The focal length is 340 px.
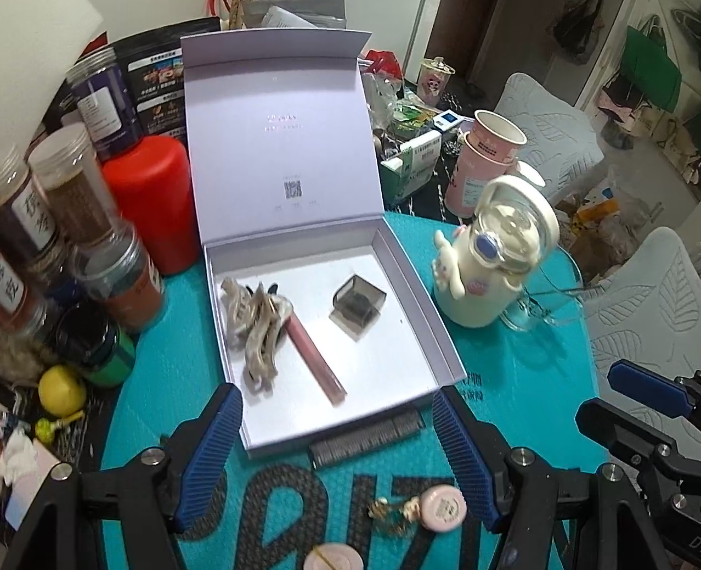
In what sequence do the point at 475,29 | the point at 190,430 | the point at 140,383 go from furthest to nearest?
1. the point at 475,29
2. the point at 140,383
3. the point at 190,430

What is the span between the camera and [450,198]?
1.766 ft

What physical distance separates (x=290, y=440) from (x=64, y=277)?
0.28m

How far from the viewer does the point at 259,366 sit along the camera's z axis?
0.960 feet

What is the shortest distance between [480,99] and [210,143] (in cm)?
335.1

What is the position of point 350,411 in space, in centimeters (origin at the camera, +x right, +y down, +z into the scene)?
(0.1, 12.8, 32.6)

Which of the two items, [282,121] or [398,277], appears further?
[398,277]

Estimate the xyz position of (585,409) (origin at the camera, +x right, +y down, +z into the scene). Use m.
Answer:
(0.105, 0.053, 0.115)

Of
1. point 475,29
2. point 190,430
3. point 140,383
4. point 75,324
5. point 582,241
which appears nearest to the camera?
point 190,430

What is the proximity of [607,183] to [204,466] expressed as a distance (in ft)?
7.70

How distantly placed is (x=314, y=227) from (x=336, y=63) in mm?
222

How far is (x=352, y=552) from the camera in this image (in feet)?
0.77

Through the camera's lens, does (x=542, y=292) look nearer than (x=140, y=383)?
No

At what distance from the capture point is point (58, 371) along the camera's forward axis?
0.789 feet

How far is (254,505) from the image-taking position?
0.839 feet

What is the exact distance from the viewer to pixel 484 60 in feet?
9.37

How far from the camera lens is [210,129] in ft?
1.07

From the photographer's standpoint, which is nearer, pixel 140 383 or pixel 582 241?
pixel 140 383

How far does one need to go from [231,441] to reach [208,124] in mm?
346

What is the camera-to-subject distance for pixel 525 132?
707 millimetres

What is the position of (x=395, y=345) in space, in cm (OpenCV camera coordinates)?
(5.2, 6.8, 37.8)

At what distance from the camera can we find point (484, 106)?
8.892ft

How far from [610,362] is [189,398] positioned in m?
0.65
